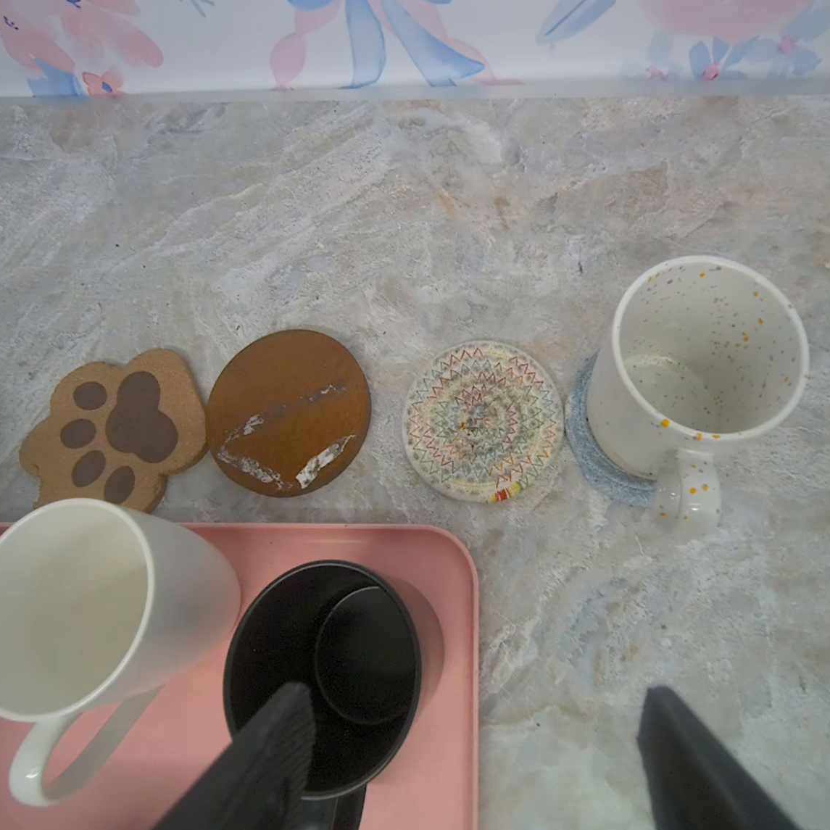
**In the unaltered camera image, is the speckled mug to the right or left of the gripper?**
right

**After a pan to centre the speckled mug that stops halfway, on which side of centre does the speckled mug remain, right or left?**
right

